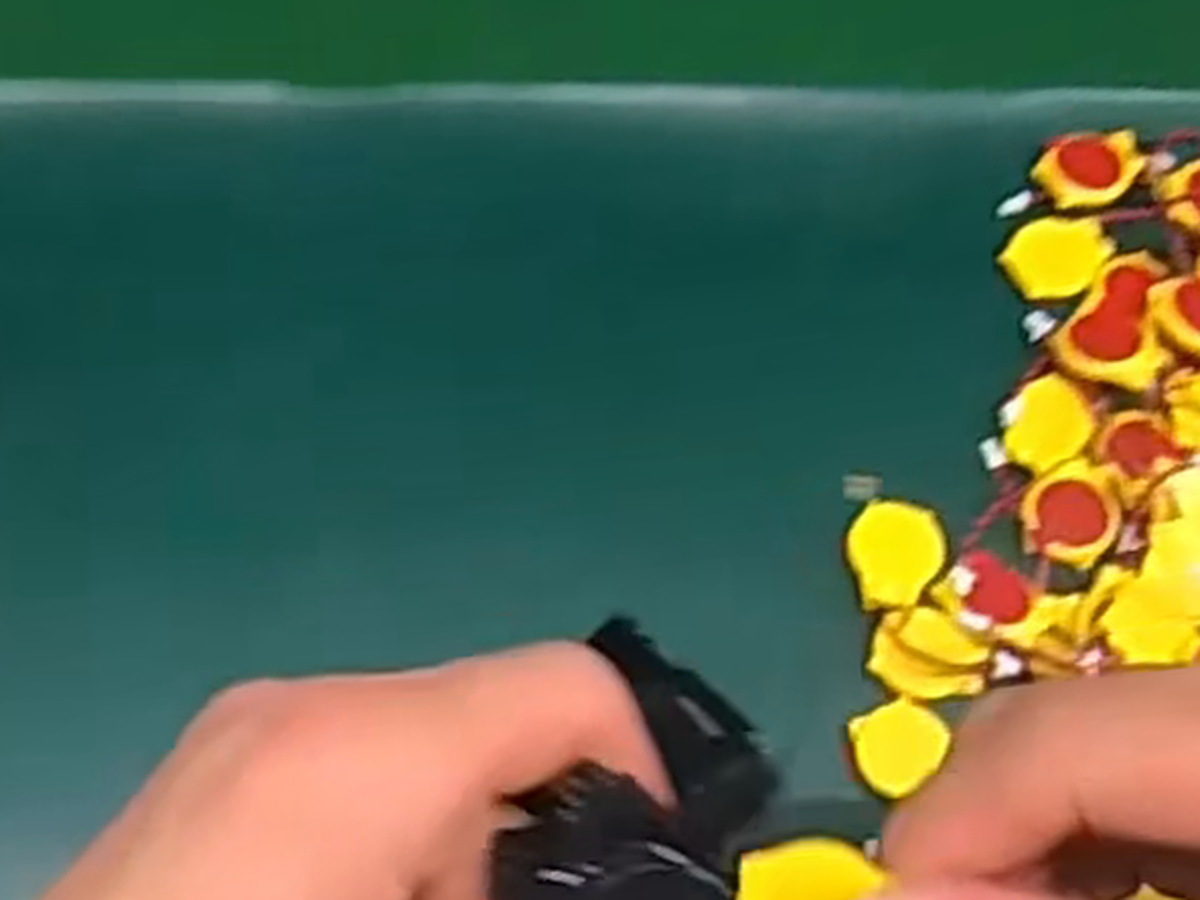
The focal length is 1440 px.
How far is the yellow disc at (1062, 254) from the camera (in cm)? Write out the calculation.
Edge pixels: (999, 253), (1113, 253)
Real size ≈ 2.7 cm
Size in the image = 1113 - 999 = 114 px
Distance = focal length · real size / size in the image = 1440 · 2.7 / 114 = 34.1 cm
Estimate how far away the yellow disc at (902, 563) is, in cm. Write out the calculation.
Edge pixels: (896, 500), (896, 610)
Real size ≈ 2.4 cm
Size in the image = 610 - 500 = 110 px
Distance = focal length · real size / size in the image = 1440 · 2.4 / 110 = 31.4 cm
